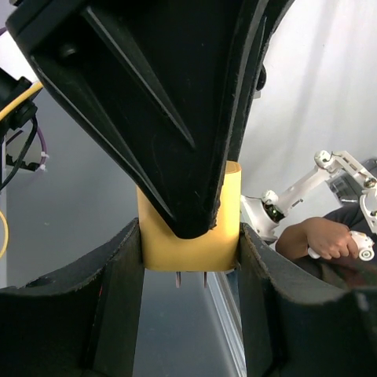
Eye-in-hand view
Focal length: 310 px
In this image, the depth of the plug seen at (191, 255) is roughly 12.3 centimeters.
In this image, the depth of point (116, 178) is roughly 66.3 centimeters.
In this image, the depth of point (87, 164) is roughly 62.5 centimeters.
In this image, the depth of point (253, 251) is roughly 10.0 centimeters.
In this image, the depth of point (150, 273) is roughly 58.4 centimeters.
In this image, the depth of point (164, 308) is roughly 56.1 centimeters.
